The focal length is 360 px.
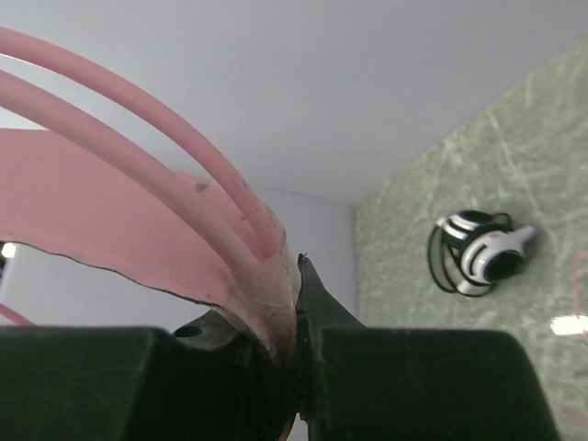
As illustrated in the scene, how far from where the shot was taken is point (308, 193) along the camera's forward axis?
1.133 metres

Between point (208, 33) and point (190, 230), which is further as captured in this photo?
point (208, 33)

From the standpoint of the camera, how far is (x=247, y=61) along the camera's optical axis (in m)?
0.638

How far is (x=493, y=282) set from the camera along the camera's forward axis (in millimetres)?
637

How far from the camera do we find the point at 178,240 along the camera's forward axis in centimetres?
7.8

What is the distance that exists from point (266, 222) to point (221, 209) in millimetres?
12

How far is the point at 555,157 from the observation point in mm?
567

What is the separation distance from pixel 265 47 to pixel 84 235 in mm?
611

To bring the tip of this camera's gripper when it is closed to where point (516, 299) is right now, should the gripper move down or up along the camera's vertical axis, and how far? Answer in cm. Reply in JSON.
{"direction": "down", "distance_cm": 11.4}

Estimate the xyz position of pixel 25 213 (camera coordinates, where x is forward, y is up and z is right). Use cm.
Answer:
(7.4, 0.1, -5.7)

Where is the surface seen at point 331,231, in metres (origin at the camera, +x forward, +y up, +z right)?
(1.132, -0.039, 0.095)

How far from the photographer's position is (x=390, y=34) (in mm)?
575

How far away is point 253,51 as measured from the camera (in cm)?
61.9

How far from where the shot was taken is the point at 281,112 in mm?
768

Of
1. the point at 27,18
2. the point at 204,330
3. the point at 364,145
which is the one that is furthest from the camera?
the point at 364,145

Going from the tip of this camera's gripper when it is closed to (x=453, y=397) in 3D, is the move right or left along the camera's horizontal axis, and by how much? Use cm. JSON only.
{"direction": "right", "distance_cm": 1.8}

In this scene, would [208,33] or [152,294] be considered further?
[152,294]

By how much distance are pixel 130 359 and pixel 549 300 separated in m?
0.650

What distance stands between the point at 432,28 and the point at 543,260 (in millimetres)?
402

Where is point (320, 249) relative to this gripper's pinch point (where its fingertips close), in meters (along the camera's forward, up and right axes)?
(0.946, -0.075, 0.064)

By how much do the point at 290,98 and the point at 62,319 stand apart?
0.726 meters

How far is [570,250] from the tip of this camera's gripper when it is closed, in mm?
548

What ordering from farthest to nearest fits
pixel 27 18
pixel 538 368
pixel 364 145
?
1. pixel 364 145
2. pixel 27 18
3. pixel 538 368

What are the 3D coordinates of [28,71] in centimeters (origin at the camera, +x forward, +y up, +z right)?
(67.1, 27.6, -51.1)

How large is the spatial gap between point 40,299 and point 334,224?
2.620 feet

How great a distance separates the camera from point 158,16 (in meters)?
0.562

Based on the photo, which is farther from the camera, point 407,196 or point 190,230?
point 407,196
